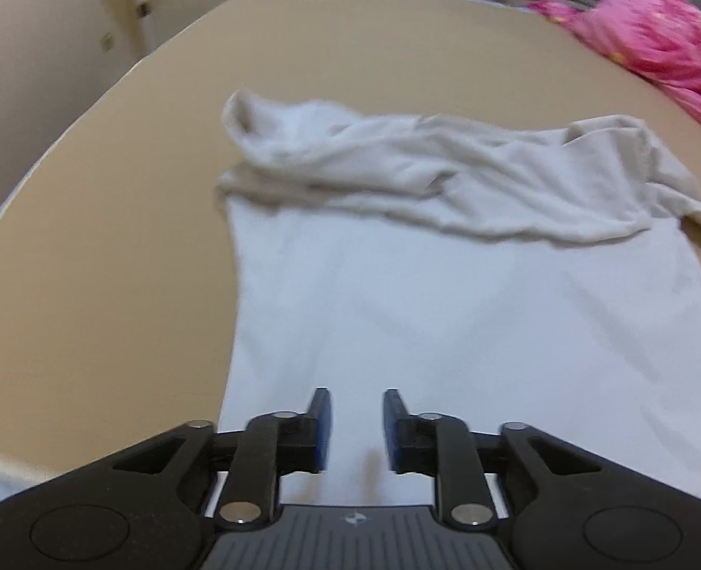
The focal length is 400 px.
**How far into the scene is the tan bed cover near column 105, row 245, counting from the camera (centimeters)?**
34.5 centimeters

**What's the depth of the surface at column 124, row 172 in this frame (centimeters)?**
42.5 centimeters

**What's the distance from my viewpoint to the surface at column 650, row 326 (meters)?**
0.251 meters

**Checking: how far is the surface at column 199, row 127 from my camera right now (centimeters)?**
48.2 centimeters

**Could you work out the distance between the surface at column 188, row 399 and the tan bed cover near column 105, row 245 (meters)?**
0.207 meters

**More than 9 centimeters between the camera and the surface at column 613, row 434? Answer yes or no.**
yes

